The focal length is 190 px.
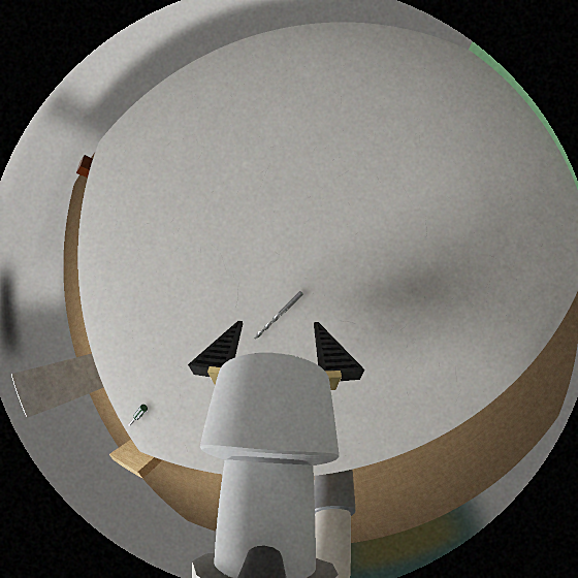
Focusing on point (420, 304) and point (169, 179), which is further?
point (169, 179)

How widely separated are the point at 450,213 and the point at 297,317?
0.764 ft

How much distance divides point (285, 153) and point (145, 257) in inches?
10.23

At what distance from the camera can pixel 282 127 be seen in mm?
203

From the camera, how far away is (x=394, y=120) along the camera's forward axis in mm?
174

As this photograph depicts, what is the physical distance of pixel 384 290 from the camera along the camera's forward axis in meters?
0.186

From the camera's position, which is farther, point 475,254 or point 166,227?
point 166,227

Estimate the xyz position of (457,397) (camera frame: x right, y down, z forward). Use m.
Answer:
(0.237, 0.153, 0.163)

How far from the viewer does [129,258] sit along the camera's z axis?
25.3 centimetres

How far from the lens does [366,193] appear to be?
0.613 feet

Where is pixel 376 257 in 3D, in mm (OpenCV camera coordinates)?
(92, -33, 187)

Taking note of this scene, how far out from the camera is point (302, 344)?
202mm

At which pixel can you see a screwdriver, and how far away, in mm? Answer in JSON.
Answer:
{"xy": [138, 413], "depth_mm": 243}

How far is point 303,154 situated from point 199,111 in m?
0.264

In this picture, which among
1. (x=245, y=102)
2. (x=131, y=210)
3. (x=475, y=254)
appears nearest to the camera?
(x=475, y=254)

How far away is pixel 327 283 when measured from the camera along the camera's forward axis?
0.196 metres

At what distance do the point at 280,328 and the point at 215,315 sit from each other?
0.082 m

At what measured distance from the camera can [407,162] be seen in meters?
0.175
